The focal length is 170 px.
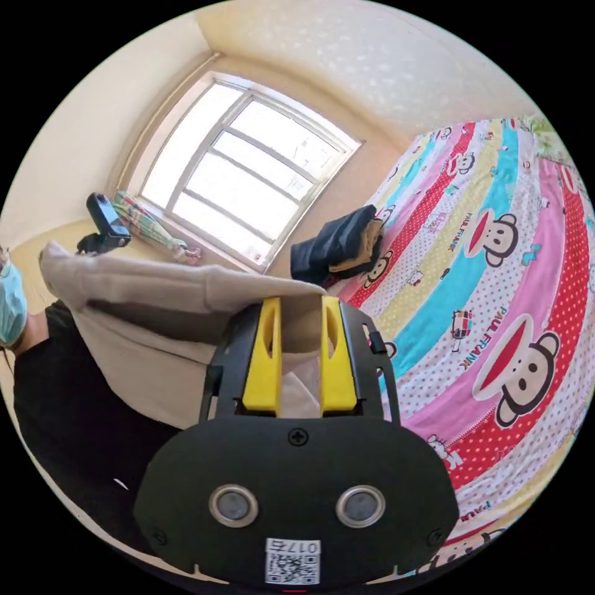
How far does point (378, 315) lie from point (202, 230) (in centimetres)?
195.7

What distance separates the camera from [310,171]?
5.139 feet

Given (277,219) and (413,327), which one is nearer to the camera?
(413,327)

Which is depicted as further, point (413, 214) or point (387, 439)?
point (413, 214)

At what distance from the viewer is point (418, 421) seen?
273 mm

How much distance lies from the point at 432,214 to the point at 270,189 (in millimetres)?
1620

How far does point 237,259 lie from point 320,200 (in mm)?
1089

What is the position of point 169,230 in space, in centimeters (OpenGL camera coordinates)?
(-140.1, 80.9, -153.4)

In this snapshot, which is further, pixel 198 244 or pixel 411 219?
pixel 198 244

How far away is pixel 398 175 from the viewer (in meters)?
0.91

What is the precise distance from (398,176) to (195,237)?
1994 mm

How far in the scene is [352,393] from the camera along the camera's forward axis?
0.06 m

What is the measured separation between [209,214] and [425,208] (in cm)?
199.3

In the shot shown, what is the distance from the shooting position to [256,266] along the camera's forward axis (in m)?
1.90

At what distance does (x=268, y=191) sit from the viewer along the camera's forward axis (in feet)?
5.35

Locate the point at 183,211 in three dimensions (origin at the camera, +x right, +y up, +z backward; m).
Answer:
(-1.304, 1.081, -1.615)

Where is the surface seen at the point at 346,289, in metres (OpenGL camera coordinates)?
(0.256, 0.073, -0.846)

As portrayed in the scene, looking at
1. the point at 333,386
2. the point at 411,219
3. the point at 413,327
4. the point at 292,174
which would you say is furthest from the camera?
the point at 292,174

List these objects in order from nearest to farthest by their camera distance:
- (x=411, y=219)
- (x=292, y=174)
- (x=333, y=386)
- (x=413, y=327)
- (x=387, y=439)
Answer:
(x=387, y=439)
(x=333, y=386)
(x=413, y=327)
(x=411, y=219)
(x=292, y=174)

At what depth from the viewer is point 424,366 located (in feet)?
1.14

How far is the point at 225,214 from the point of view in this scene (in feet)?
5.54

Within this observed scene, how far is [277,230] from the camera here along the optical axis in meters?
1.82

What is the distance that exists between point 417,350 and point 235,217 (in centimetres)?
197.5
